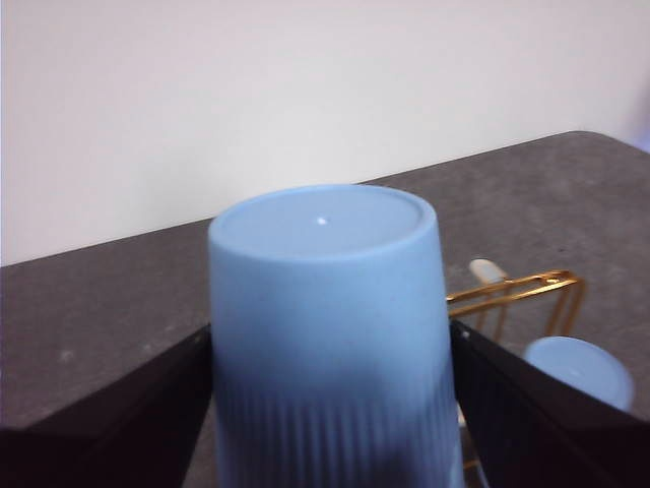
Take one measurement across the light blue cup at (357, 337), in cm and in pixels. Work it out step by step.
Actual span ≈ 5.7 cm
Edge pixels: (213, 343), (448, 334)
Span in the image = sqrt((448 - 213)^2 + (343 - 334)^2) = 235 px
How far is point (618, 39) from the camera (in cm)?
82.0
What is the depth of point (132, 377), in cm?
9.7
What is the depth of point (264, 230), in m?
0.10
